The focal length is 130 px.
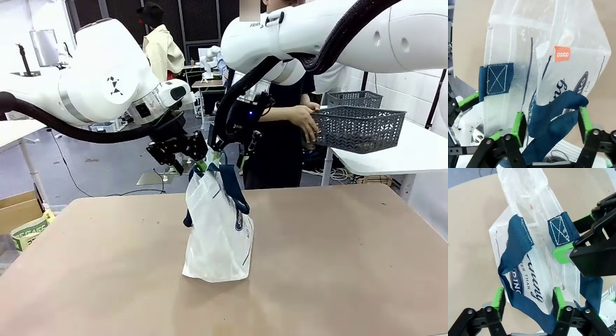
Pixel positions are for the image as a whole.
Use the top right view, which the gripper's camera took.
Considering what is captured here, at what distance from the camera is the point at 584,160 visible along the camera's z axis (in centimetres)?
7.2

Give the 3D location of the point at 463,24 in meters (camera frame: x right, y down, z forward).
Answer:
(-0.316, -0.270, 0.478)

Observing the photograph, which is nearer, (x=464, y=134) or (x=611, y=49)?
(x=611, y=49)

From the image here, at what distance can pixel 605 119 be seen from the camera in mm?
367

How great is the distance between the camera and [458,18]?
1.561ft

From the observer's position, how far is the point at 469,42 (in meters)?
0.504

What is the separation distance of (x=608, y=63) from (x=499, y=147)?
327mm

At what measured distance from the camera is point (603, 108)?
1.171 ft

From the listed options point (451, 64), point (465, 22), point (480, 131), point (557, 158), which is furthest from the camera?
point (451, 64)

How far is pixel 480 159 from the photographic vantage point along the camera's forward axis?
0.267ft

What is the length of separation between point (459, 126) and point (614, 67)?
818mm

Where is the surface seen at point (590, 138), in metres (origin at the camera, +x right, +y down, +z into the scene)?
(0.049, 0.046, 0.092)

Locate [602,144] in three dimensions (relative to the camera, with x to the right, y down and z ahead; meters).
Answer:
(0.061, 0.053, 0.091)

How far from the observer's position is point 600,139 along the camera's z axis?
0.089 m

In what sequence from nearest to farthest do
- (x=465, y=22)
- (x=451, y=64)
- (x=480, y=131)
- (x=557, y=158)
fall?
(x=465, y=22) → (x=557, y=158) → (x=480, y=131) → (x=451, y=64)

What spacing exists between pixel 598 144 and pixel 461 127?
0.773m

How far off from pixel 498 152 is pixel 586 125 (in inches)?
3.37

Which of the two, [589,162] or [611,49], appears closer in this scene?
[589,162]

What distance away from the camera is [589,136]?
0.095 metres

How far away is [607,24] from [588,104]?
24.8 cm

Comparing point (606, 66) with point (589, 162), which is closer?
point (589, 162)

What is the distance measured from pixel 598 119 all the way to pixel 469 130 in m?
0.681

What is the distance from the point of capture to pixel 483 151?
0.090 m
